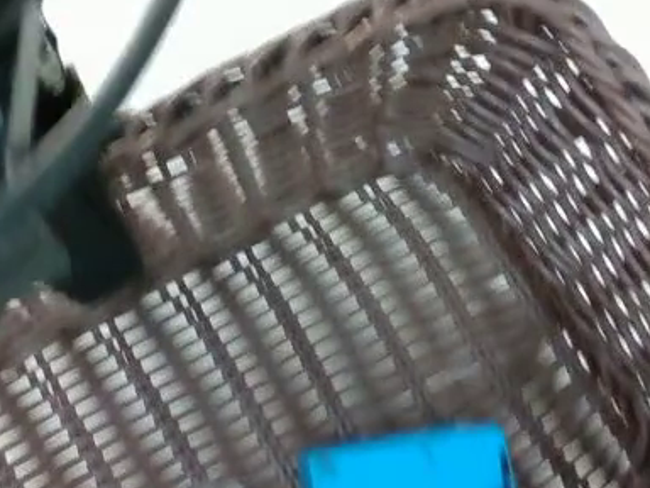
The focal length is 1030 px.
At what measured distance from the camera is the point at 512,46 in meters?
0.343

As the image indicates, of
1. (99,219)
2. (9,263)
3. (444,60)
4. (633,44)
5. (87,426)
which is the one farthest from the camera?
(633,44)

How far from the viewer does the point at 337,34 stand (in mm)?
330

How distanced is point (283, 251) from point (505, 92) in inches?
4.42

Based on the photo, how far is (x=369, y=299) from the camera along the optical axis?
409 millimetres

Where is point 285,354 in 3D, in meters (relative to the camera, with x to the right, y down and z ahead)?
(-0.016, 0.044, 0.402)

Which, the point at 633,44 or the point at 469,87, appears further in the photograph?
the point at 633,44

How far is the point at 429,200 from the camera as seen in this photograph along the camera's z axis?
41.6cm

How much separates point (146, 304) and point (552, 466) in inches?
6.57

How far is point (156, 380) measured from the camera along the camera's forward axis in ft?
1.305

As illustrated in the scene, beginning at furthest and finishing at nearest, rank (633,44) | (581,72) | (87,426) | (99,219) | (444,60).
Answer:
(633,44), (87,426), (444,60), (581,72), (99,219)

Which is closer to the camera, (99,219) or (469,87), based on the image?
(99,219)

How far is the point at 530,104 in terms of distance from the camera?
353mm

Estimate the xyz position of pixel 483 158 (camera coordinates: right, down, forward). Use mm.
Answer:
(59, -32, 394)

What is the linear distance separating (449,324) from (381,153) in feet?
0.236

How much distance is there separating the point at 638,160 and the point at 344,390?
14.0cm

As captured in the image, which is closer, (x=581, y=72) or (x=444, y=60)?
(x=581, y=72)

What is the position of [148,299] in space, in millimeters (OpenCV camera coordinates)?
(-71, 22, 411)

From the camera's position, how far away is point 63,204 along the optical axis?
268mm

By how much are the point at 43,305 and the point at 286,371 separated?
0.316ft

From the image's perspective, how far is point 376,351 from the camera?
0.401 m

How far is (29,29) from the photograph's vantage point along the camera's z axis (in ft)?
0.777

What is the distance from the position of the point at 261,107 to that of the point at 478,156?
9.8 cm
